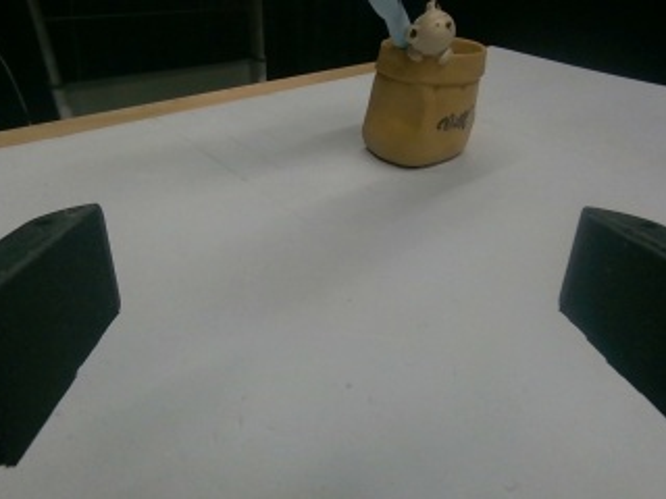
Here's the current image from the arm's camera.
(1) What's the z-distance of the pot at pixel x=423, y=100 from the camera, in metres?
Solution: 0.306m
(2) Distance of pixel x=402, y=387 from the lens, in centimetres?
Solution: 17.4cm
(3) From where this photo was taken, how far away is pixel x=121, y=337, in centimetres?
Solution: 18.5cm
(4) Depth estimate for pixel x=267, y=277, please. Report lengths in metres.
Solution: 0.224m
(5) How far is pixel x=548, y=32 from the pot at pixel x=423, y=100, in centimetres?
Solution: 124.6cm
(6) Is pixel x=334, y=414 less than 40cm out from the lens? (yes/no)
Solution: Yes
